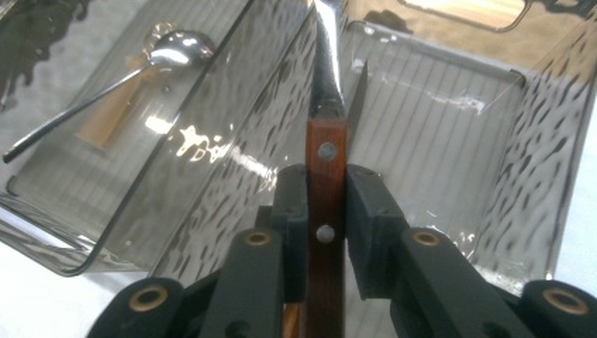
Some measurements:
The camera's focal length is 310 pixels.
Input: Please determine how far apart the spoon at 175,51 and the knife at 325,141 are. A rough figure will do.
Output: 22 centimeters
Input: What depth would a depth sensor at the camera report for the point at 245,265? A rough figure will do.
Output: 6 centimeters
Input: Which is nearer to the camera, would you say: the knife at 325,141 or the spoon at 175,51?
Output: the knife
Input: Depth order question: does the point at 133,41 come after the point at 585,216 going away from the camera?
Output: yes
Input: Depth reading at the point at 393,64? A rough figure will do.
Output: 25 centimeters
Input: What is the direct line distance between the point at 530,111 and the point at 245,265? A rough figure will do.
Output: 23 centimeters
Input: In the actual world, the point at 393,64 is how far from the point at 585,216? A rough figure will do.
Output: 17 centimeters
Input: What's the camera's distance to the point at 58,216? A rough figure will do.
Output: 23 centimeters
